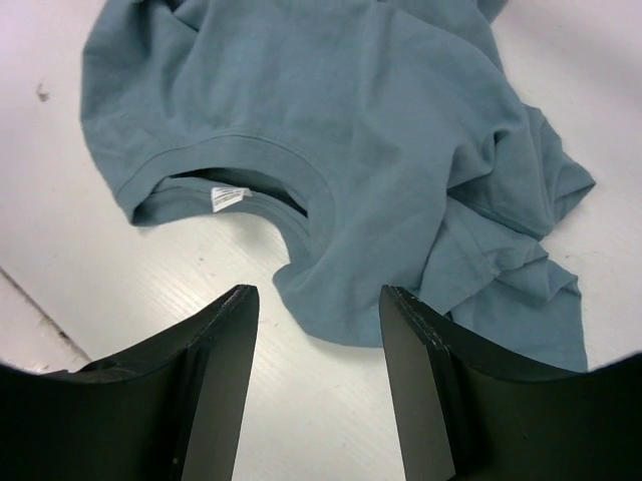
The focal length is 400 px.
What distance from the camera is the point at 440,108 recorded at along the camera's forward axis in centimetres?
22.4

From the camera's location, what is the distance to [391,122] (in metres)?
0.219

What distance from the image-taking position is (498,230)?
225 mm

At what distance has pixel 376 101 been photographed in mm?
226

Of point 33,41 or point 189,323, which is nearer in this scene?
point 189,323

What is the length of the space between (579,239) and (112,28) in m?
0.361

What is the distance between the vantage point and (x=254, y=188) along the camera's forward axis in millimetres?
288

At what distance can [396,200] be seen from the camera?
0.214m

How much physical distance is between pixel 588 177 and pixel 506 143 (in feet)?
0.239

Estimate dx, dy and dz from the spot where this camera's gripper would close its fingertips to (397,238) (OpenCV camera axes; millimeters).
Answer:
(45, -21, 75)

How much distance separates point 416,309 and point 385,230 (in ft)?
0.377

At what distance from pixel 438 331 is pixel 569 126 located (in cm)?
26.1

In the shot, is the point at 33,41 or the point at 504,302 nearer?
the point at 504,302

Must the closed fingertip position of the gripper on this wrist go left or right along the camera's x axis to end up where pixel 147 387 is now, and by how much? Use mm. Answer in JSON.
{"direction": "left", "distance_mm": 26}

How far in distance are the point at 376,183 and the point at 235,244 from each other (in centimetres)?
13.5

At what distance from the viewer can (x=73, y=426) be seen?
47mm

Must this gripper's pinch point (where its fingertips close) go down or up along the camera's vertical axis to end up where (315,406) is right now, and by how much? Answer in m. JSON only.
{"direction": "down", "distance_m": 0.101}

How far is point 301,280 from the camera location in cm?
25.9

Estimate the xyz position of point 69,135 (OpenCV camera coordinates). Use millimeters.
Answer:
(-217, -91, 343)

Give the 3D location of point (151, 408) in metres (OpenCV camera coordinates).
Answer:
(-0.026, 0.026, 0.060)

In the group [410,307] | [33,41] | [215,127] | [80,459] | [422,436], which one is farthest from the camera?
[33,41]

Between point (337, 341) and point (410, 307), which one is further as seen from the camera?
point (337, 341)

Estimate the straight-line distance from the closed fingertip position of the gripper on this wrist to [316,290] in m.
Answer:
0.100

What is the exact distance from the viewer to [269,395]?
0.293m

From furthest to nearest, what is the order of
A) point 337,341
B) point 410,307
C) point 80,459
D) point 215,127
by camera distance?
point 215,127 > point 337,341 > point 410,307 > point 80,459

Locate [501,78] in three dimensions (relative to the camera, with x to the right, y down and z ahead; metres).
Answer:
(0.107, -0.094, 0.229)

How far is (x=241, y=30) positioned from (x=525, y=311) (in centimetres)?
26.8
